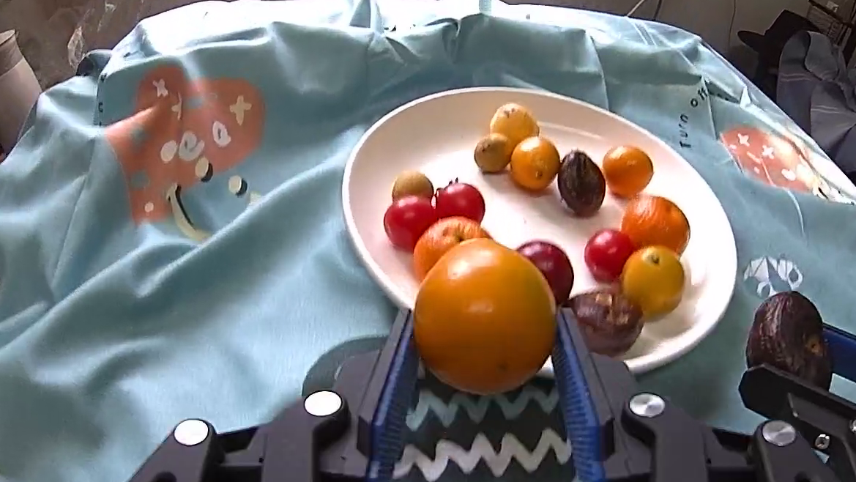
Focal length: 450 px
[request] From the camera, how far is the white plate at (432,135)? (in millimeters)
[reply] Approx. 329 millimeters
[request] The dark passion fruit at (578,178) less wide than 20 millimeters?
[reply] No
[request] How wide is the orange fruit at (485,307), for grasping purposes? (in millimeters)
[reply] Approx. 35 millimeters
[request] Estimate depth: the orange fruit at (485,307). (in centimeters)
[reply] Approx. 10.2 centimeters
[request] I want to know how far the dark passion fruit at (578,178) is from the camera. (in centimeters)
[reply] Approx. 29.2 centimeters
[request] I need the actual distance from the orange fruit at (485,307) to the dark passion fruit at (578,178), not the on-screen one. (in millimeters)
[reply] Approx. 204 millimeters
